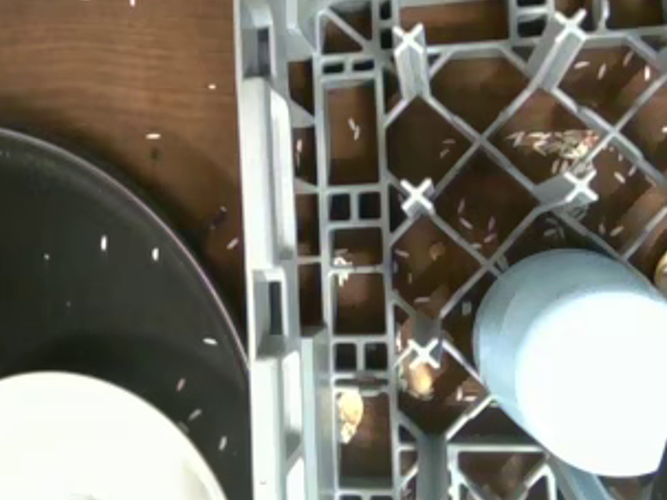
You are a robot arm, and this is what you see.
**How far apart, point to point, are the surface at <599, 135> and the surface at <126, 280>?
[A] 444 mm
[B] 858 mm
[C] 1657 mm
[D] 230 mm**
D

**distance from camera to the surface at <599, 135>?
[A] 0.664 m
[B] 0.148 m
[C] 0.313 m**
C

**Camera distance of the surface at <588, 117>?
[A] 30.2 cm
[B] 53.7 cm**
A

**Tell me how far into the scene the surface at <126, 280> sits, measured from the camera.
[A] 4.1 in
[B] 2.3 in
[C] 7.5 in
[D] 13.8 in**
D

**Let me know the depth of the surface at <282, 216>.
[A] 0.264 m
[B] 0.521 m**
A

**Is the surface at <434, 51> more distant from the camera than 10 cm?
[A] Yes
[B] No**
A

